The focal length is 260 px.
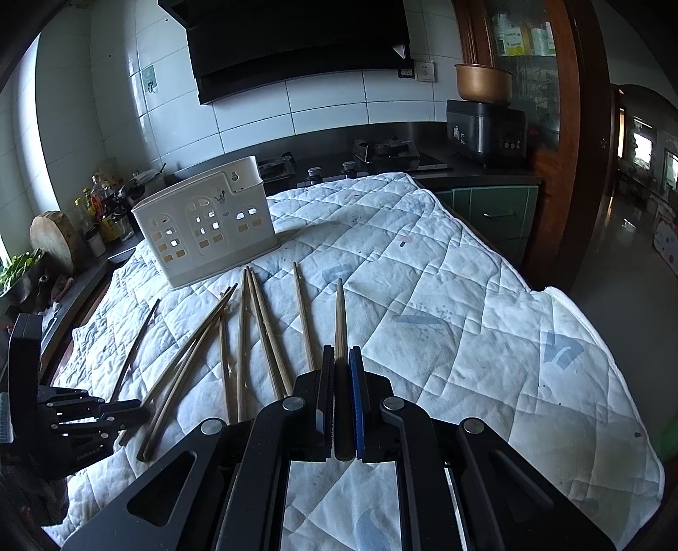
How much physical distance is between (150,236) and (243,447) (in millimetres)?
355

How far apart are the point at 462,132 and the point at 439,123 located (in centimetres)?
34.2

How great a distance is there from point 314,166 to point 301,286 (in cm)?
73.8

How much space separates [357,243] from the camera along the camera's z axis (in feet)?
1.24

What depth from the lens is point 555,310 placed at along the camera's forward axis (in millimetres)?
200

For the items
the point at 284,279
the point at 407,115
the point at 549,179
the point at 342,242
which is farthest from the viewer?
the point at 407,115

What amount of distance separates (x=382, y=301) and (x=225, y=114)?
112.8 centimetres

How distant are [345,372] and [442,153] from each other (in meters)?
1.05

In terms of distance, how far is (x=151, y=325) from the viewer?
0.981ft

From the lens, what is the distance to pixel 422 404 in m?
0.18

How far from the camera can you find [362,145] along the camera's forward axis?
34.41 inches

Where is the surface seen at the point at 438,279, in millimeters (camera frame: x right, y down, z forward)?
(118, -12, 291)

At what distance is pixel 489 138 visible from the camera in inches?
25.78

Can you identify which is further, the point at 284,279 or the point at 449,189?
the point at 449,189

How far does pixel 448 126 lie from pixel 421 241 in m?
0.79

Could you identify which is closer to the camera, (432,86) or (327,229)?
(327,229)

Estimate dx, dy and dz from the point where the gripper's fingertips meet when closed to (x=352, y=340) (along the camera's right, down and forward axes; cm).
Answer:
(1.2, 1.3, 11.4)

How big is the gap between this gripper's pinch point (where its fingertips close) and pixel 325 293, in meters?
0.18

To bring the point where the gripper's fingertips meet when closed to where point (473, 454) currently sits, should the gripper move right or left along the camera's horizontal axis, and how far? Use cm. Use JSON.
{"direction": "right", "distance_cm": 3.5}

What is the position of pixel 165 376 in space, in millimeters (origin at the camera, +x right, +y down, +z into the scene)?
(-187, 95, 227)

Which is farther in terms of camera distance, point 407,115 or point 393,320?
point 407,115

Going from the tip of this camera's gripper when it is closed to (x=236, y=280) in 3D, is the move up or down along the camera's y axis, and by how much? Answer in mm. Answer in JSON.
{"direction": "up", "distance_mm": 48}

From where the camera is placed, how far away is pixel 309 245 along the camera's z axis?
1.293ft

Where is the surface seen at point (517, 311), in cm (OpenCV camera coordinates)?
(18.3, 2.3, 22.0)

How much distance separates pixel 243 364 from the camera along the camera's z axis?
23.0 centimetres

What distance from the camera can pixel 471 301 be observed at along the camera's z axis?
0.834 feet

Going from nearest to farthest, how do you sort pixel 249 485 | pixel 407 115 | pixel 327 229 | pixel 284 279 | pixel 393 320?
pixel 249 485, pixel 393 320, pixel 284 279, pixel 327 229, pixel 407 115
